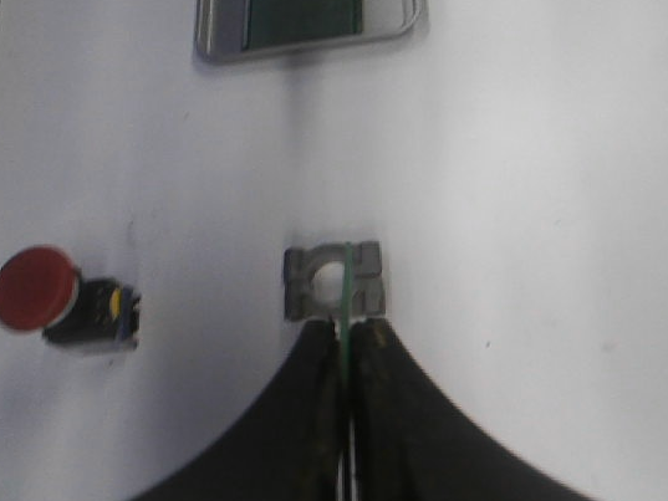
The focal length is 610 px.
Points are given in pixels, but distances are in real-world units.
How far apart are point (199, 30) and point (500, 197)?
22.3 cm

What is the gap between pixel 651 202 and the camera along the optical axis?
32.6 cm

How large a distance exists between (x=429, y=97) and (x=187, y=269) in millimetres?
176

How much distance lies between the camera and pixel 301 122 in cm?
37.5

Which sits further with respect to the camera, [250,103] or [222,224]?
[250,103]

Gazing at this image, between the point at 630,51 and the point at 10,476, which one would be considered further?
the point at 630,51

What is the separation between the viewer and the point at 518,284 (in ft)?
1.062

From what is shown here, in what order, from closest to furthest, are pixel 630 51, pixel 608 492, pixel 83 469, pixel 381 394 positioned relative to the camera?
pixel 381 394 < pixel 608 492 < pixel 83 469 < pixel 630 51

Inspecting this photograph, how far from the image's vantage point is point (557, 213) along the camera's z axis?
334 mm

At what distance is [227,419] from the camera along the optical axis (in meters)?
0.320

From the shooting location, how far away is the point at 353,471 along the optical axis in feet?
0.338

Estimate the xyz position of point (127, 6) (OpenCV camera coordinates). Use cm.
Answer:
(-14.2, -16.7, 41.9)

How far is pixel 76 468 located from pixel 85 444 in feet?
0.038

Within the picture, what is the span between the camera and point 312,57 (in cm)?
38.9

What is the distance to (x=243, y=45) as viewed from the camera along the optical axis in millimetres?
392

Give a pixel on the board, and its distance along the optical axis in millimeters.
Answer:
[305, 9], 397 millimeters

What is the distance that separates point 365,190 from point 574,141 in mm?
122

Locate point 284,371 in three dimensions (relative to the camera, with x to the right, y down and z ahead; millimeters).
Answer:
(-8, 18, 94)
